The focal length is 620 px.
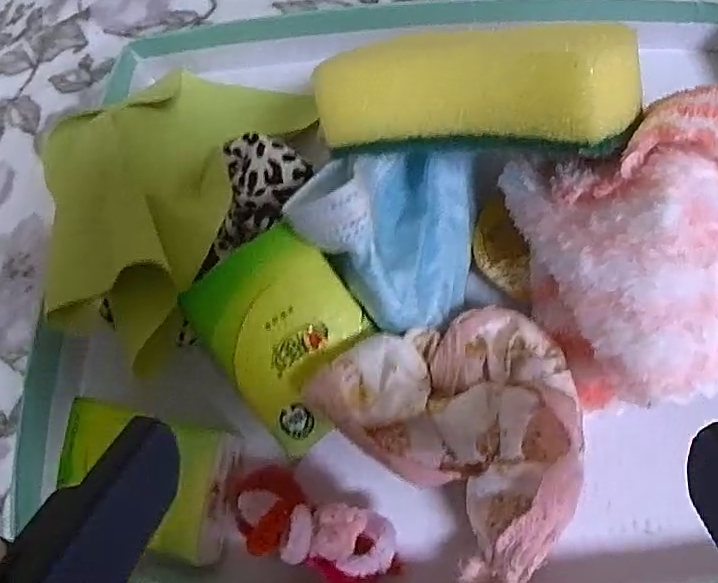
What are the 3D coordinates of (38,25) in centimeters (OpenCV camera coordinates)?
(-22.5, -17.4, 35.0)

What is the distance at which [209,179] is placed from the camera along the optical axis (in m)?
0.215

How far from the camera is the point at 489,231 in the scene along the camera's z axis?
0.208 metres

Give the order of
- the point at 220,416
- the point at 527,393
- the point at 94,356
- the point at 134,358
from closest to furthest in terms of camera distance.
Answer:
the point at 527,393 < the point at 134,358 < the point at 220,416 < the point at 94,356

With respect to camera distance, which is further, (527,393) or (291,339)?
(291,339)

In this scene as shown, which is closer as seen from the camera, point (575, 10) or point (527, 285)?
point (527, 285)

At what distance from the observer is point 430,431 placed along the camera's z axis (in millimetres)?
170

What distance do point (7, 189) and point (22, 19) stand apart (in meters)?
0.158

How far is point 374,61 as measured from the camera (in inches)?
6.74

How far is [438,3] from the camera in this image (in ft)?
0.801

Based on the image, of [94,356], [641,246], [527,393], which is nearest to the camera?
[641,246]

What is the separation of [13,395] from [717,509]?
27.1cm

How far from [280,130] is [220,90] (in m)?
0.044

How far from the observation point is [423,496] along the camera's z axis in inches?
7.74

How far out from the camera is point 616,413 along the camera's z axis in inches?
7.57

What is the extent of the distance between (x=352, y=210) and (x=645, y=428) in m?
0.122

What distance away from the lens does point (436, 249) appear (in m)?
0.191

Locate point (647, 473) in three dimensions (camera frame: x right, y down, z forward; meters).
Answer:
(0.094, 0.063, 0.183)

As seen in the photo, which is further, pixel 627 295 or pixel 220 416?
pixel 220 416

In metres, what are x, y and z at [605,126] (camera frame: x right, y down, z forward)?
(0.063, -0.042, 0.145)

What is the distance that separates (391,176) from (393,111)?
0.030 metres

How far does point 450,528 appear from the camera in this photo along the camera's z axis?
0.191m

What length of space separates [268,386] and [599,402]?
10.5cm
